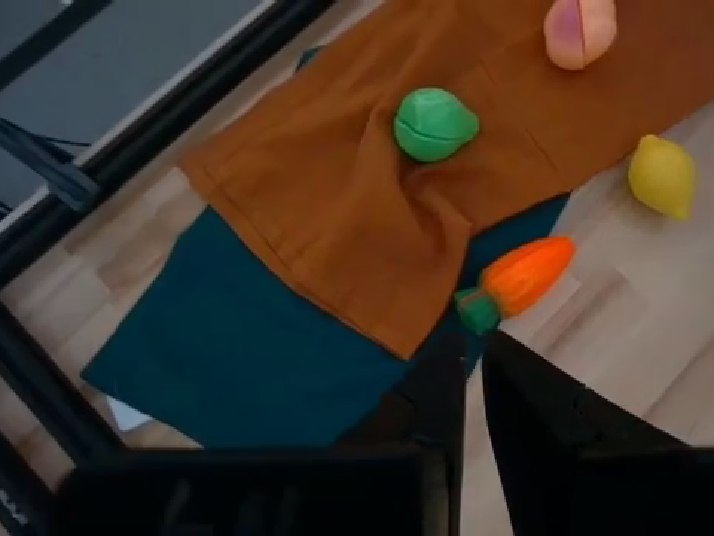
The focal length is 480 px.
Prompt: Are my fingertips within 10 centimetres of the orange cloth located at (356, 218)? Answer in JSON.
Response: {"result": false}

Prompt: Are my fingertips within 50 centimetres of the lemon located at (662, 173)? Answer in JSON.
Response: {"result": true}

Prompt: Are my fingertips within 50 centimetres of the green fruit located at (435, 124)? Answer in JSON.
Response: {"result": true}

